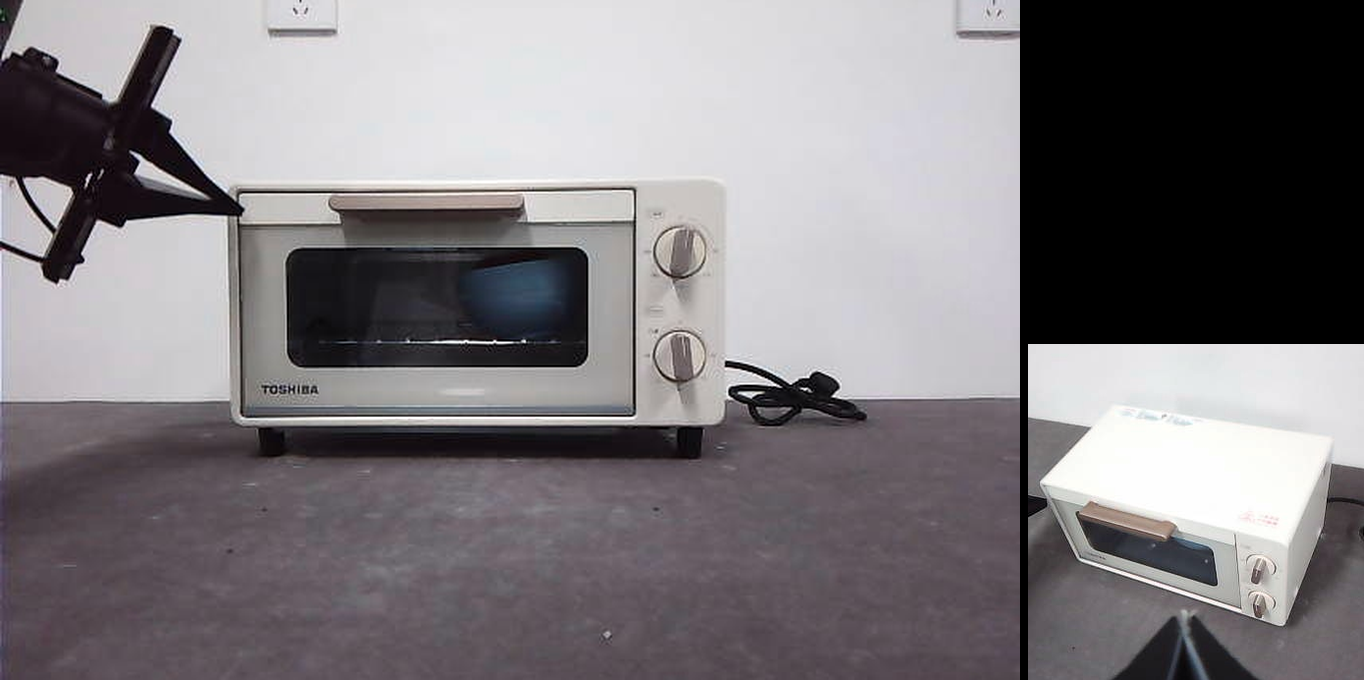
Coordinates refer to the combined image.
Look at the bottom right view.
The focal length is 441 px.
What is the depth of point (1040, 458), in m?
1.03
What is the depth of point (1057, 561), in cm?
80.0
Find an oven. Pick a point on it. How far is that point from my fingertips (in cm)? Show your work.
Where the fingertips would meet: pixel (1184, 626), depth ~ 13.4 cm
Oven: pixel (1207, 454), depth ~ 61.9 cm
Forward = object depth - fingertip depth = 61.9 - 13.4 = 48.5 cm
Right of the fingertips ~ 3.1 cm
Down from the fingertips ~ -14.7 cm
Distance = sqrt(forward**2 + right**2 + down**2) = sqrt(48.5**2 + 3.1**2 + (-14.7)**2) = 50.8 cm
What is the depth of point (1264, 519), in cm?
52.1
